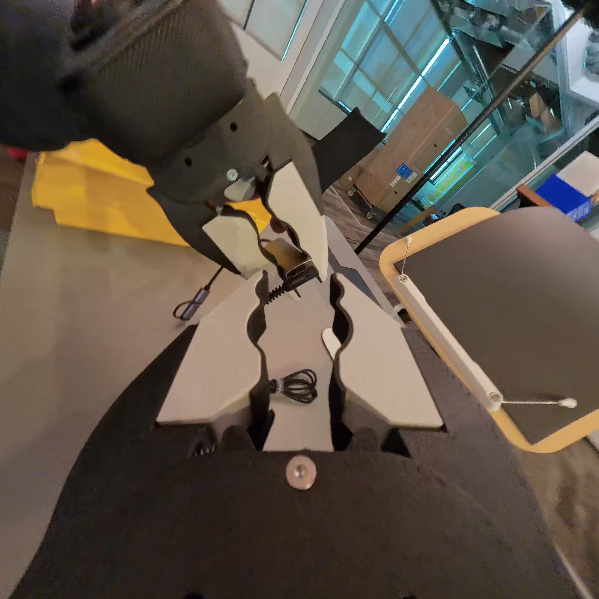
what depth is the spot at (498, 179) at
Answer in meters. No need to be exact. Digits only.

4.17

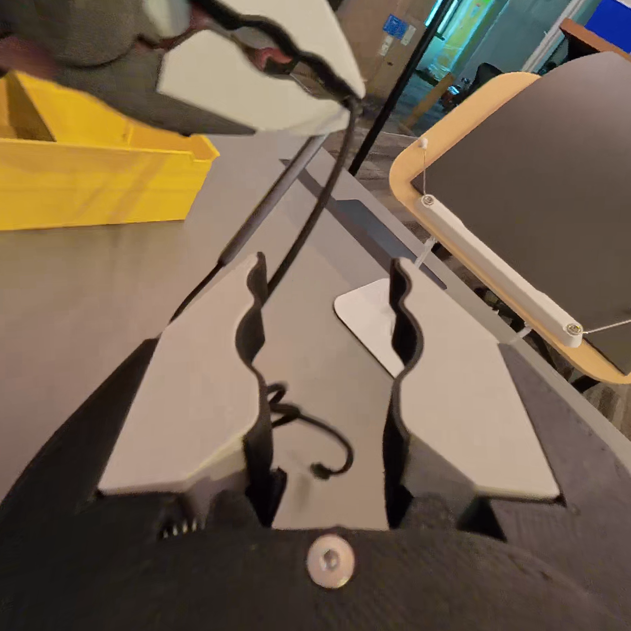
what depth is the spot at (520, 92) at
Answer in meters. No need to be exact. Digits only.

0.44

